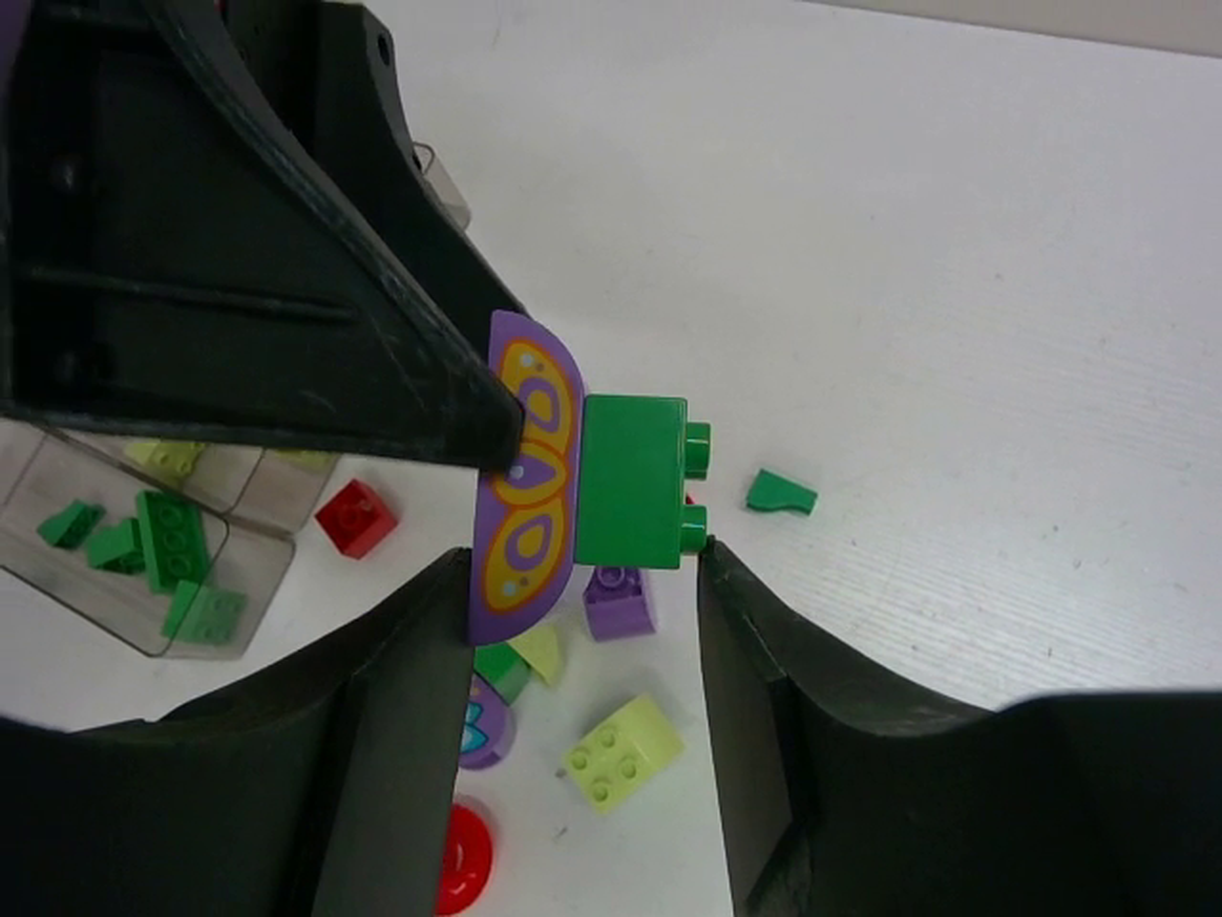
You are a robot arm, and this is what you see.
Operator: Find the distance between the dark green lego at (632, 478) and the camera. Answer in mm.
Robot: approximately 139 mm
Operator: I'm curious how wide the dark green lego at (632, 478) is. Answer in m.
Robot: approximately 0.019 m
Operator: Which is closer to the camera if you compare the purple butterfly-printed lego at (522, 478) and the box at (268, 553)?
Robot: the purple butterfly-printed lego
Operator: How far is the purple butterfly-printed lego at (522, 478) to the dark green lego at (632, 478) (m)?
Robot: approximately 0.020 m
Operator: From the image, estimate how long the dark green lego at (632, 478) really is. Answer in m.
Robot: approximately 0.031 m
